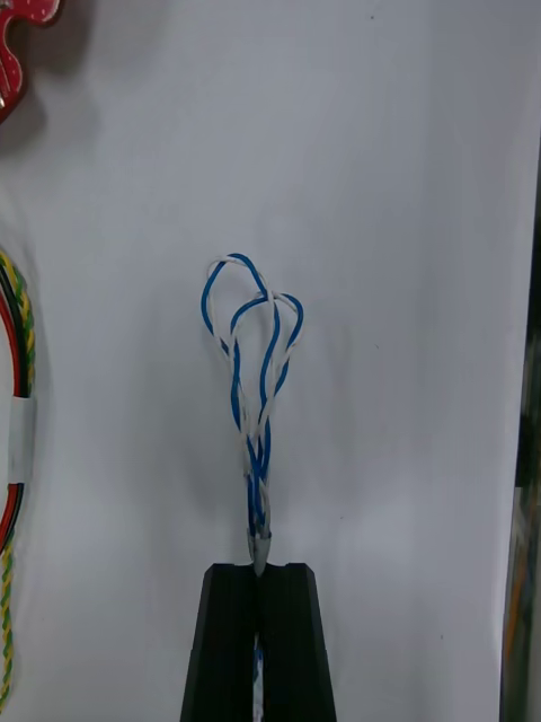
What is the depth separation between the point at <480, 148> and the point at <117, 489>, the farther of the two?
a: 2.0 inches
b: 1.0 inches
c: 2.8 inches
d: 1.4 inches
=> b
Which of the point at <46, 641> or the point at <227, 46> is the shorter distance from the camera?
a: the point at <227, 46>
b: the point at <46, 641>
=> a
Can you measure the point at <117, 489> to the point at <480, 148>?
a: 19.3 inches
b: 4.8 inches
c: 9.6 inches
=> b
How far away does the point at <286, 502> sit from the point where this was shot?
a: 2.7 inches
b: 7.9 inches
c: 4.6 inches
=> c
Measure the straight-line distance from the point at <201, 496> to the point at <227, 46>.
a: 4.2 inches
b: 6.2 inches
=> a
Give me the range from the camera to the point at <70, 632>.
a: 5.2 inches
b: 2.8 inches
c: 1.5 inches
d: 9.9 inches
=> a
I'd like the distance from the camera to the point at <201, 496>.
a: 2.5 inches
b: 4.7 inches
=> b
Distance from the point at <70, 632> to the point at <46, 641>?
=> 0.4 inches
